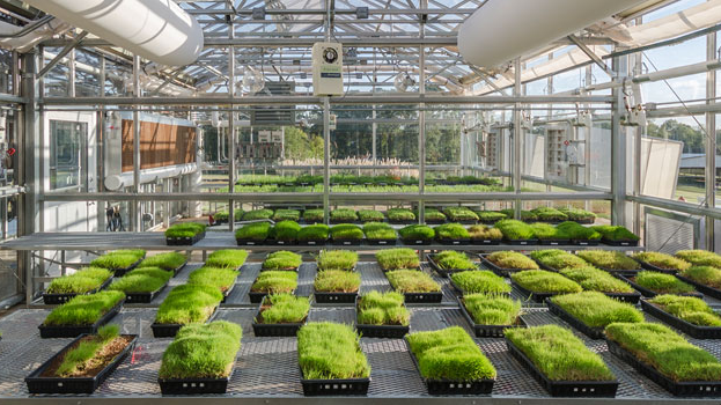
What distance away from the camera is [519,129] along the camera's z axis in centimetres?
713

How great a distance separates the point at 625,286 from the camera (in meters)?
3.91

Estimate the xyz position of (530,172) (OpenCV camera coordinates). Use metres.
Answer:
(2.44, -0.48, 8.04)

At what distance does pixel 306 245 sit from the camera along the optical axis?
18.1ft

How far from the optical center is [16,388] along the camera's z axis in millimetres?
2579

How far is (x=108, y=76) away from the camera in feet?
28.1

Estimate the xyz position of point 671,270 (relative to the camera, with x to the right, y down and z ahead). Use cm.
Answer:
(241, 50, 447)

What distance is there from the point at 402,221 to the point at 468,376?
4.26m

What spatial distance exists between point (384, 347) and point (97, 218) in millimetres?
6845

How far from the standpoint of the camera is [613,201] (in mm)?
7032

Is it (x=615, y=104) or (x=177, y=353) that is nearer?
(x=177, y=353)

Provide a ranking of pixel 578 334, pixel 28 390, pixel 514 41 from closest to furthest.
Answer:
1. pixel 28 390
2. pixel 578 334
3. pixel 514 41

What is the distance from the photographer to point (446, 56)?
9549 millimetres

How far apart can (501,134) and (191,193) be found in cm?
478

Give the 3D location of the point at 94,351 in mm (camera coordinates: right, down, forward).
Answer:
(-1324, 719, 2735)

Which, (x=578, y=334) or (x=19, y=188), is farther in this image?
(x=19, y=188)

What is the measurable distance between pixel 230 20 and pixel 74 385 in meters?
4.97

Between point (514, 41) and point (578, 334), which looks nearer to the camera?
point (578, 334)

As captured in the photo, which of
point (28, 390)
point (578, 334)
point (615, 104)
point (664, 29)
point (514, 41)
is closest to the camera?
point (28, 390)

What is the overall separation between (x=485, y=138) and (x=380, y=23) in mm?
2654

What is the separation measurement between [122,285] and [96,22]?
5.98ft

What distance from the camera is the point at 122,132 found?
27.1ft

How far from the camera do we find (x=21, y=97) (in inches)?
251
